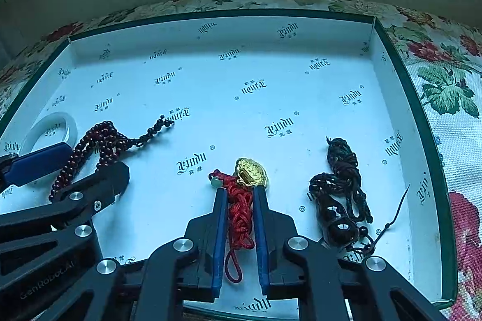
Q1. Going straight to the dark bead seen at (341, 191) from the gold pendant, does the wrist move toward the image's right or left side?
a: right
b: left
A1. a

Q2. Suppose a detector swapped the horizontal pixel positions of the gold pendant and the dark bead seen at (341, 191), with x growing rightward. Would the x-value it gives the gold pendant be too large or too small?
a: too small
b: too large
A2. b

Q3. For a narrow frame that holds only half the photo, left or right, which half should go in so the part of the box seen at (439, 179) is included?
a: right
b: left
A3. a

